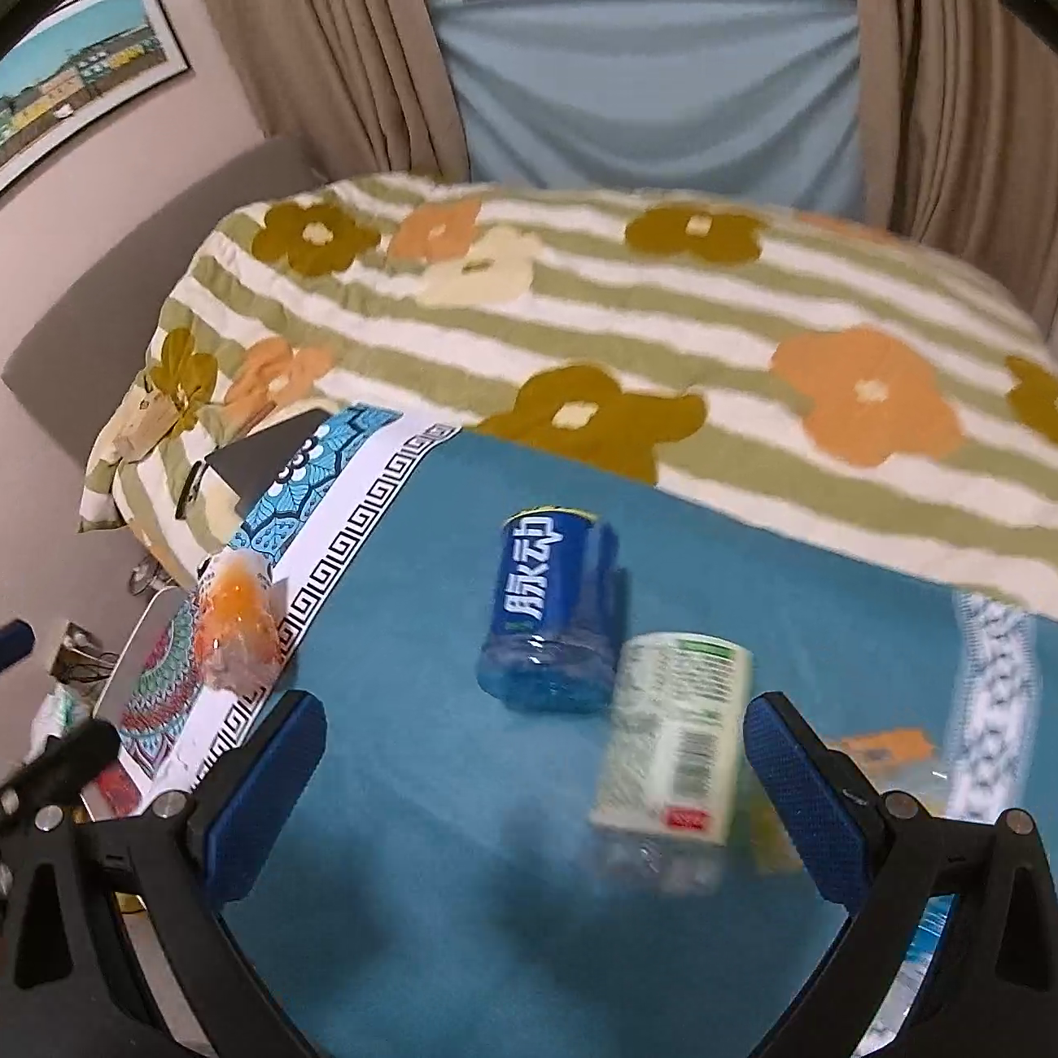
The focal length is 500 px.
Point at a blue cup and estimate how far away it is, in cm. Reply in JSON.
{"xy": [550, 623], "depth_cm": 21.4}
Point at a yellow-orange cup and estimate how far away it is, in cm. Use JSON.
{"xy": [880, 754], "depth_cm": 15.8}
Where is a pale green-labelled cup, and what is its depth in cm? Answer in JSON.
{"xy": [672, 778], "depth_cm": 16.8}
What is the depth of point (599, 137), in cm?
99.5
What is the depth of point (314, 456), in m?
0.396
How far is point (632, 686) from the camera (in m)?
0.200
